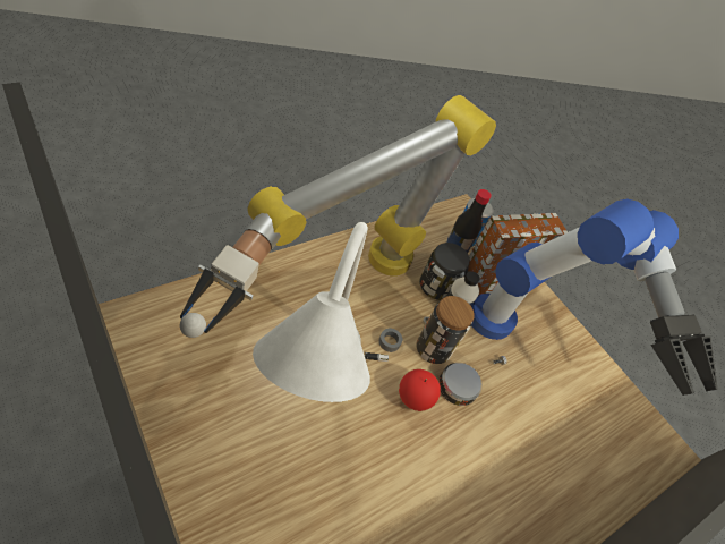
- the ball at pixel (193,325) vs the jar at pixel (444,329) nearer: the ball
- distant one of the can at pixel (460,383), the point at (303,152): the point at (303,152)
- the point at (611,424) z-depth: 109.5 centimeters
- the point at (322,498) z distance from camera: 89.1 centimeters
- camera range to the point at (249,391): 98.2 centimeters
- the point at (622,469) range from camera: 103.6 centimeters
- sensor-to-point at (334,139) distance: 287.6 centimeters
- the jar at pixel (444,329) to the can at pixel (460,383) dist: 12.9 centimeters
